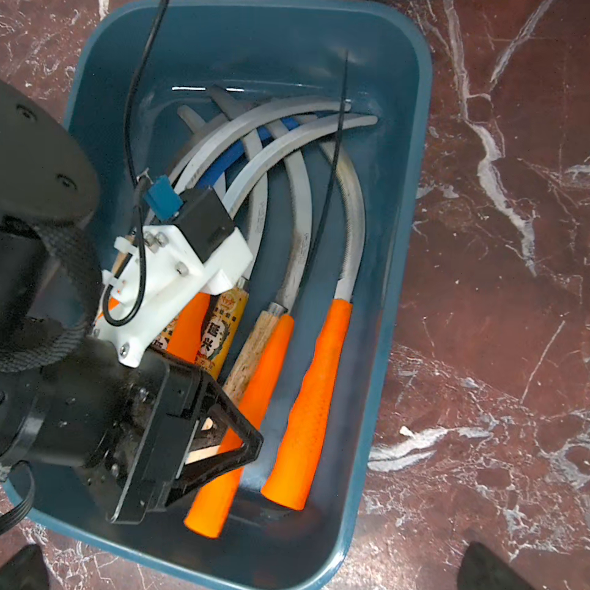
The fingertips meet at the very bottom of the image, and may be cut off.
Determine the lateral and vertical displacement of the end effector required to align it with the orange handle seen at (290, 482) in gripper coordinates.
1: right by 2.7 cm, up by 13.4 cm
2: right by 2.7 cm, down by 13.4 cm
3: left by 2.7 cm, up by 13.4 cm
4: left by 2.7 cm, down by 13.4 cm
2
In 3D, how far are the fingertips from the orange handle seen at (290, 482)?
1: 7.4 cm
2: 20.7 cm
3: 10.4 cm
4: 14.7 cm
2
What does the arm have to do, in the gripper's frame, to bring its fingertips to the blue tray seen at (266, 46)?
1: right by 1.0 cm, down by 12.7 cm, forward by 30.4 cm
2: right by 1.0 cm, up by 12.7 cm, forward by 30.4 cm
2
